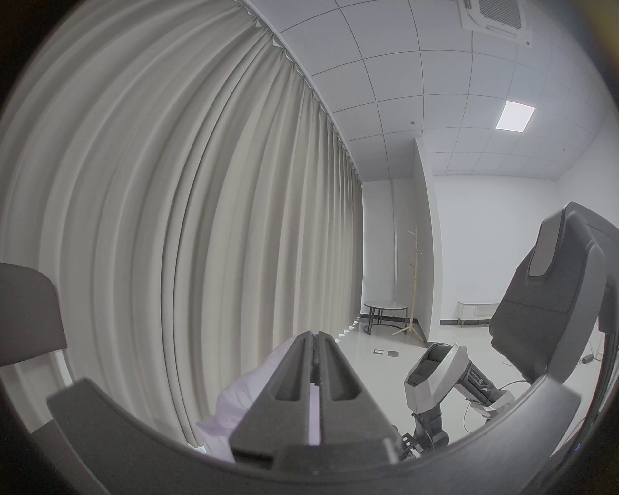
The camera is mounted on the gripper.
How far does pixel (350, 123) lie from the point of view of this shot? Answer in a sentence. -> The photo places pixel (350, 123) at a depth of 1.86 m.
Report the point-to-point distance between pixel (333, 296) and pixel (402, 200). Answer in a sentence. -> A straight line from pixel (333, 296) to pixel (402, 200) would be 2.30 m long.
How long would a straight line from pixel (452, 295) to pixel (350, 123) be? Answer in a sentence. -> The real-world distance between pixel (452, 295) and pixel (350, 123) is approximately 3.03 m.
